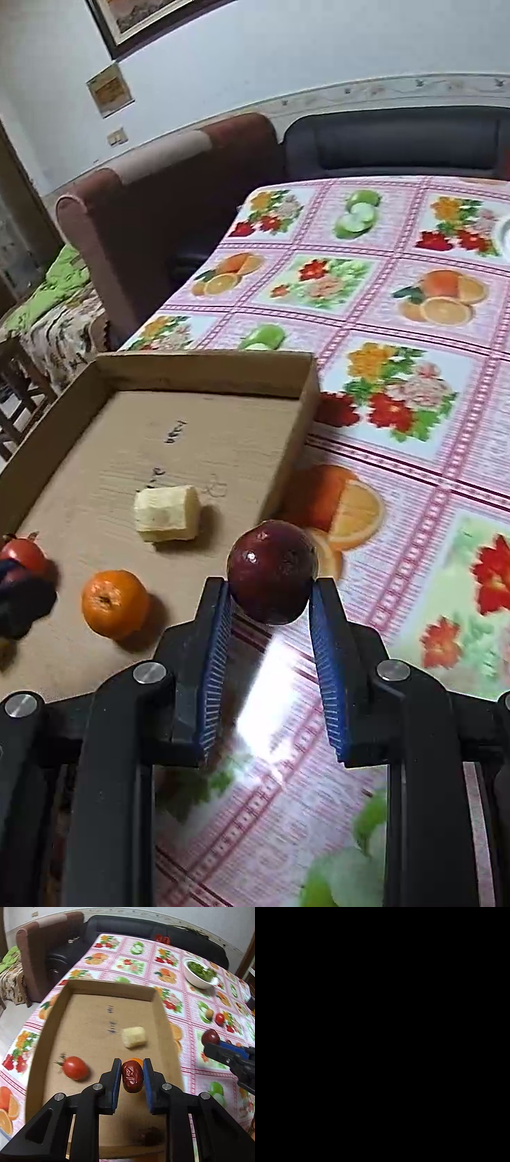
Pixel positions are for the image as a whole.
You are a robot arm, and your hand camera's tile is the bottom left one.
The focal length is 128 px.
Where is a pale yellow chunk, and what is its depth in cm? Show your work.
Position in the image: (134, 1036)
Edges: (122, 1040), (145, 1034)
Size in pixels = √((145 - 122)² + (1040 - 1034)²) = 24 px
Physical size ≈ 3.9 cm
Depth = focal length × physical size / size in pixels = 128 × 3.9 / 24 = 20.8 cm
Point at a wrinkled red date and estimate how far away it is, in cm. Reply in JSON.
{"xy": [132, 1077], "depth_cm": 10.7}
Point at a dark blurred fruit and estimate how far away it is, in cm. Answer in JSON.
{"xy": [150, 1135], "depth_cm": 13.2}
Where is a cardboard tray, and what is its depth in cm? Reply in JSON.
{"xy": [158, 1009], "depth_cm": 25.8}
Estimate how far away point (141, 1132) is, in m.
0.134
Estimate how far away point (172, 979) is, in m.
0.386
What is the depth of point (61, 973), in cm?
103.7
